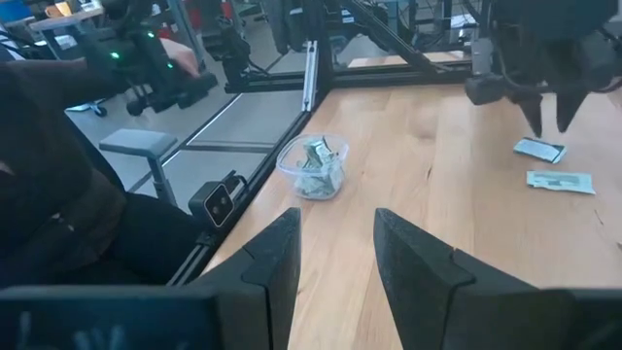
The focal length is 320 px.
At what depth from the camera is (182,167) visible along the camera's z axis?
217.9 centimetres

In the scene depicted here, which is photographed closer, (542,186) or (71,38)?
(542,186)

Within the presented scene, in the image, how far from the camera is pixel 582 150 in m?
0.395

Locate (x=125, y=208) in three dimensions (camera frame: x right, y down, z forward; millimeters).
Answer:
(-462, 88, 790)

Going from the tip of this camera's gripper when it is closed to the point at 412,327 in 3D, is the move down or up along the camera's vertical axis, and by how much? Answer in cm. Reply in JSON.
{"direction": "down", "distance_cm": 2.0}

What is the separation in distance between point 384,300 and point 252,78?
0.658 m

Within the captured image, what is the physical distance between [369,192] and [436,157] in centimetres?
11.6

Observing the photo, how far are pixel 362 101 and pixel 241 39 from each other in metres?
0.331

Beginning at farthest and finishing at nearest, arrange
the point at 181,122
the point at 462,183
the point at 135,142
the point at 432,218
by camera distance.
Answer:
the point at 181,122 → the point at 135,142 → the point at 462,183 → the point at 432,218

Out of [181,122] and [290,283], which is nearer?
[290,283]

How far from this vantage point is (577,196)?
0.339 m

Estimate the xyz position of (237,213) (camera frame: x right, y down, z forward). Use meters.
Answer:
(-0.097, 0.054, 0.428)

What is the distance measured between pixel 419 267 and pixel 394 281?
0.020 m

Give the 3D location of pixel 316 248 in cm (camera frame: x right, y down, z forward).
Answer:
(0.8, 8.5, 35.7)

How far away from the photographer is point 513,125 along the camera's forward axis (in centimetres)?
46.7

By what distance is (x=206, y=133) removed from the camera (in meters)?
2.539

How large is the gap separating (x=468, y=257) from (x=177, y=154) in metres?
2.516

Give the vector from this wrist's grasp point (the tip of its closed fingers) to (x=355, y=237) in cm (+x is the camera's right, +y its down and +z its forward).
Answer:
(4.2, 5.4, 24.8)

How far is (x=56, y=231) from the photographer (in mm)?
624

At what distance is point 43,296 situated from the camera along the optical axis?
34 mm

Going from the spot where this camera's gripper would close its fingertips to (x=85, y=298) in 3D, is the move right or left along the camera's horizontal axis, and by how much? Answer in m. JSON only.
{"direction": "left", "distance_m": 0.035}

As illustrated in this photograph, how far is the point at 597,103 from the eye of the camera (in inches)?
18.44

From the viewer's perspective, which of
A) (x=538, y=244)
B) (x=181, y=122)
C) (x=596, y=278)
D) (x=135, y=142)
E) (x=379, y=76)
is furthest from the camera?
(x=181, y=122)

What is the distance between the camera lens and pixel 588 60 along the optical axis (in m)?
0.296

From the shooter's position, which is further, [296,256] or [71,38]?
[71,38]

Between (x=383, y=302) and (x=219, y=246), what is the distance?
0.696ft

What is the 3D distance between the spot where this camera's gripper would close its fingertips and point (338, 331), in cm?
20.6
